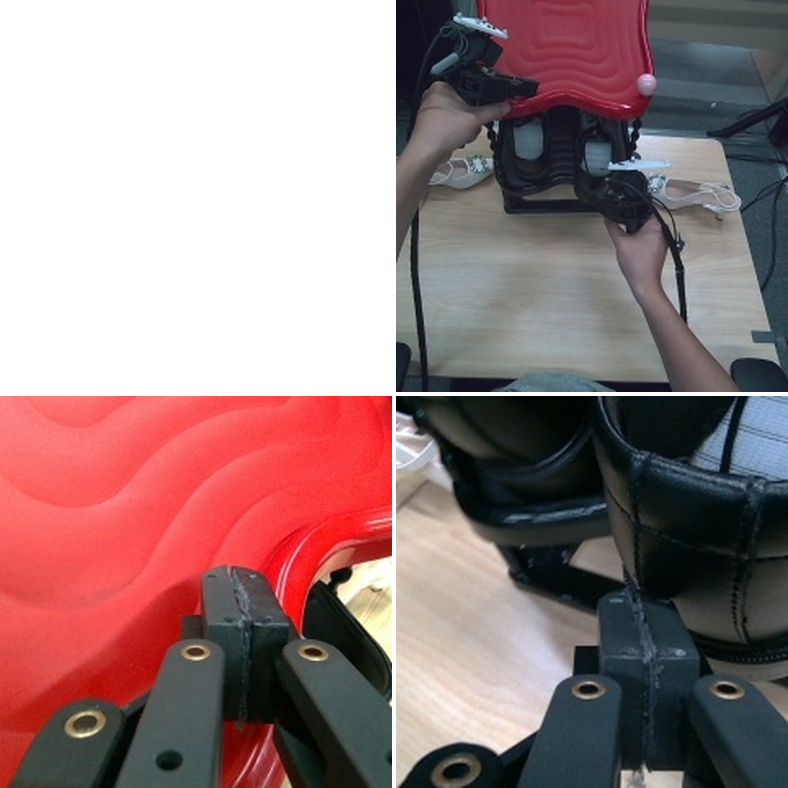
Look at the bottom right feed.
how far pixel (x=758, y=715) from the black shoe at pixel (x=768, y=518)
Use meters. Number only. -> 0.040
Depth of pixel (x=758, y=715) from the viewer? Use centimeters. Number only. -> 6.6
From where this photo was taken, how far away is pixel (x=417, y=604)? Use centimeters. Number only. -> 35.3
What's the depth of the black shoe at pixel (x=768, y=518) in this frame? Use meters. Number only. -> 0.083
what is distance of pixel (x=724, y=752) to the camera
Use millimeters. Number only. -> 61
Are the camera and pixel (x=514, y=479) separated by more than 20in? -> No.
